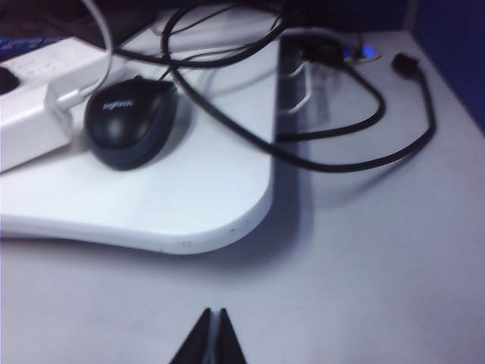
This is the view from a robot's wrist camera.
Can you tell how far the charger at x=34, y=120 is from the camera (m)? Roughly 0.227 m.
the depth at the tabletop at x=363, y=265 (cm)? 22.8 cm or so.
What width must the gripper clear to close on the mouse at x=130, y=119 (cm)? Roughly 6.8 cm.
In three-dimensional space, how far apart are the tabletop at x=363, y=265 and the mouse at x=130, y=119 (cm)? Roughly 18.1 cm.
